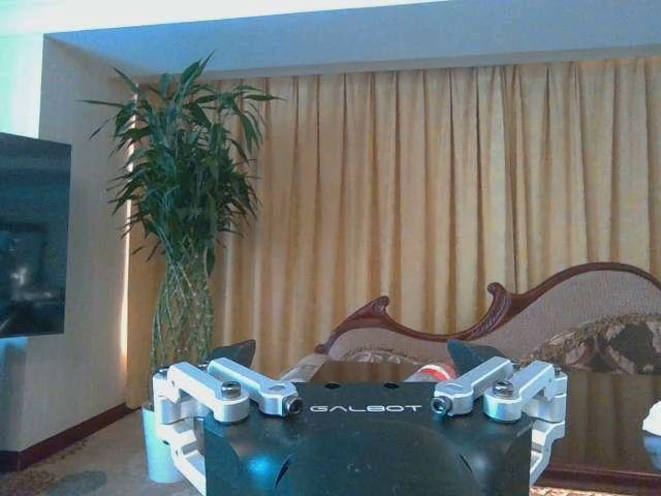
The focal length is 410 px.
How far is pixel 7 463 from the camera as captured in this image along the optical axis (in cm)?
204.4

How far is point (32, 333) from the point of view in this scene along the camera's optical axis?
6.202ft

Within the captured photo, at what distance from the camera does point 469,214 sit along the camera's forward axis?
8.294ft

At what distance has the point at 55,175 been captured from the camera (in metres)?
2.000

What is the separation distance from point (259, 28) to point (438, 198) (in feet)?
4.683

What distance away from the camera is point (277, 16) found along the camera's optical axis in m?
2.018

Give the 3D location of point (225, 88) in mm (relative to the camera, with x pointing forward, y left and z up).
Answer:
(2782, 737, 1136)

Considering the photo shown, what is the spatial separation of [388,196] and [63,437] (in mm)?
2385

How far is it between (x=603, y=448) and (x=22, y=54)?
2.968 metres

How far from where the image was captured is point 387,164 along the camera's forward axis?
2642 mm

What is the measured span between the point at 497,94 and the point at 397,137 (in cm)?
67.3

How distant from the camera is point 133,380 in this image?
9.179ft

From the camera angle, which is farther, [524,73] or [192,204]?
[524,73]

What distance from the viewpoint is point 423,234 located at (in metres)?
2.580

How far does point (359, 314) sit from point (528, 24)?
1.740 m

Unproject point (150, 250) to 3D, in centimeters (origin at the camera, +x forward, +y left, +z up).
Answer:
(280.2, 126.5, 1.9)

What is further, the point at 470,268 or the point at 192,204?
the point at 470,268

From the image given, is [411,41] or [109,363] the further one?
[109,363]

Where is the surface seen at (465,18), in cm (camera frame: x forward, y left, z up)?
(202.9, -66.8, 118.6)

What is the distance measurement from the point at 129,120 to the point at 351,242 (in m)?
1.535

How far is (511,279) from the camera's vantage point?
2493 mm
